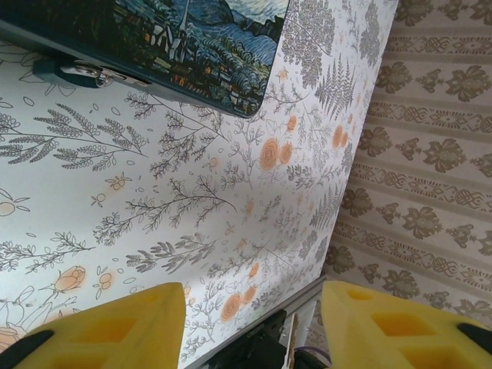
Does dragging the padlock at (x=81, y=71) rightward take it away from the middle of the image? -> no
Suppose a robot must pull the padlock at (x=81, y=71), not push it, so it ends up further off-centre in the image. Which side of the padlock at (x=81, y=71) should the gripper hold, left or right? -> left
